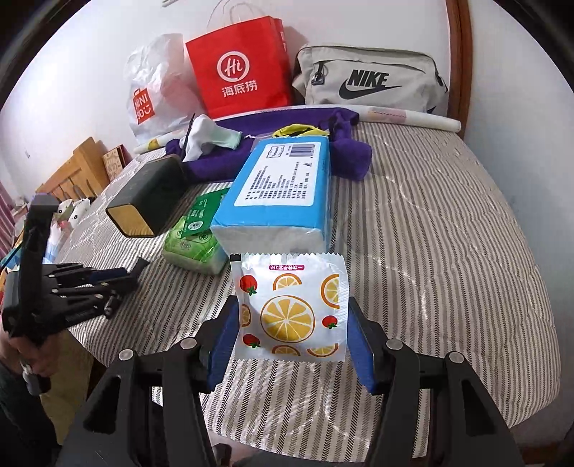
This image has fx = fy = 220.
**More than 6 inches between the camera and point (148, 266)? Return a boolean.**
True

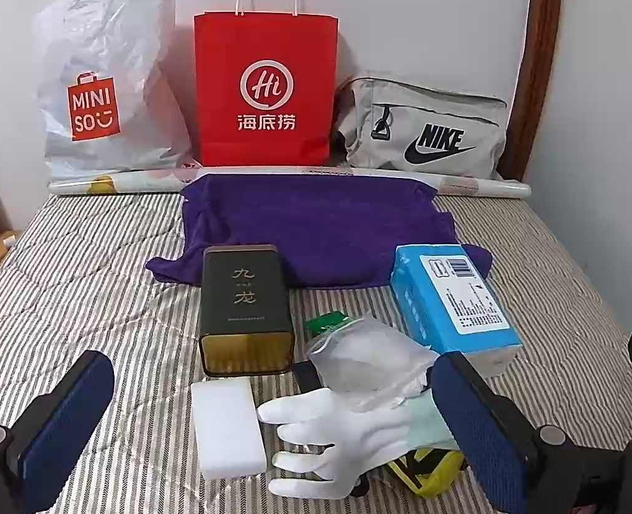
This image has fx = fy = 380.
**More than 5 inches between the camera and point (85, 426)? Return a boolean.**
False

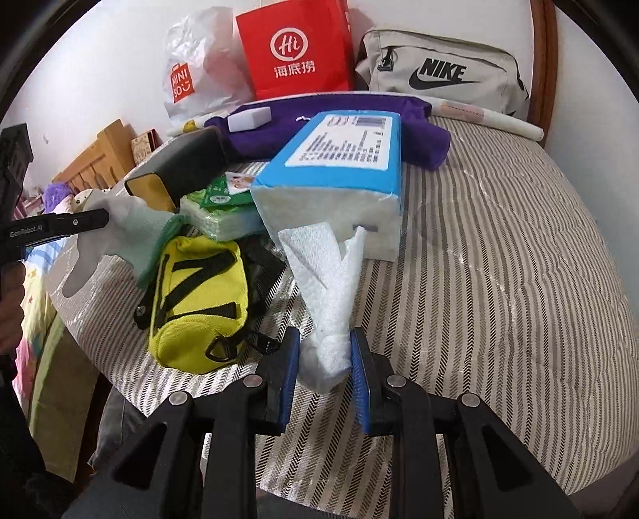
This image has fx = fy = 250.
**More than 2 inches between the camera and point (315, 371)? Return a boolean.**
True

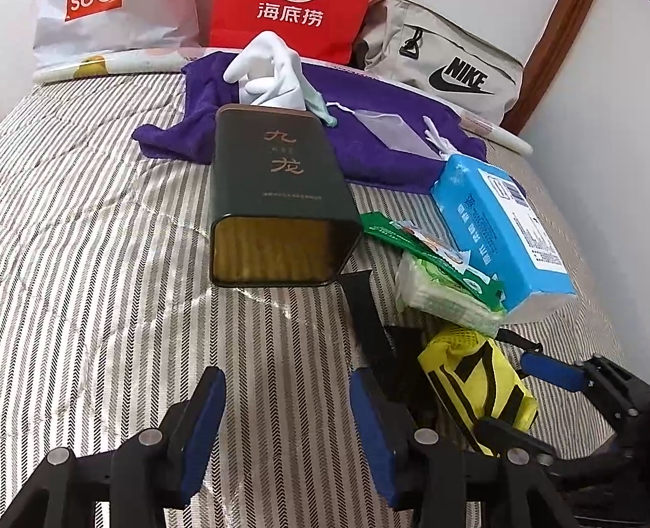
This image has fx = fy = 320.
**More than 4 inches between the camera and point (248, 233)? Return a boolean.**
True

